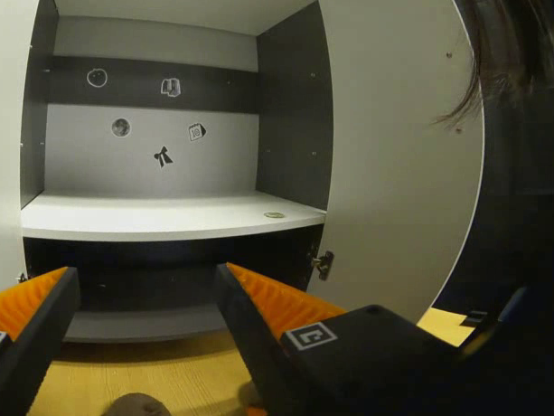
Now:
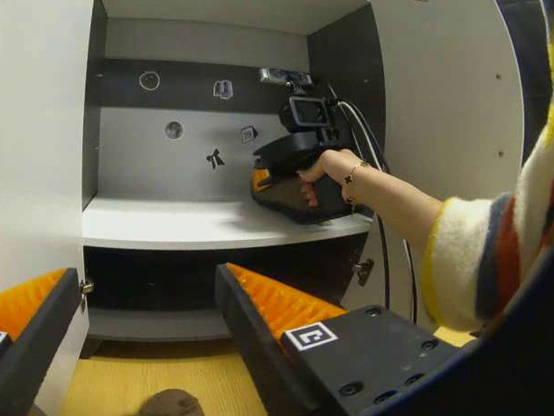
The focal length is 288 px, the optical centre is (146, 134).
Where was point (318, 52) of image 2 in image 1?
[267, 51]
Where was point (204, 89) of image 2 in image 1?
[152, 86]
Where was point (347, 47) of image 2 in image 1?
[295, 44]
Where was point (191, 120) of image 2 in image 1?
[138, 118]
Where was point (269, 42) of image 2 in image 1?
[219, 41]
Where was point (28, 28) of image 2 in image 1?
out of view
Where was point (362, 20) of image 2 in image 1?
[310, 17]
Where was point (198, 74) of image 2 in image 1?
[146, 72]
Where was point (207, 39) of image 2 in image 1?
[156, 37]
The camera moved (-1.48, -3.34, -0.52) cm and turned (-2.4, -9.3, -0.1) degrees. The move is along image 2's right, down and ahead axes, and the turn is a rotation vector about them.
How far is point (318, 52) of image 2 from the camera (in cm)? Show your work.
Match in image 1: (267, 51)
Lens distortion: too large to triangulate
Depth by eye ≈ 56.9 cm
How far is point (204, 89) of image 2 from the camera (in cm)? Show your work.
Match in image 1: (152, 86)
Lens distortion: too large to triangulate
Depth by eye ≈ 63.0 cm
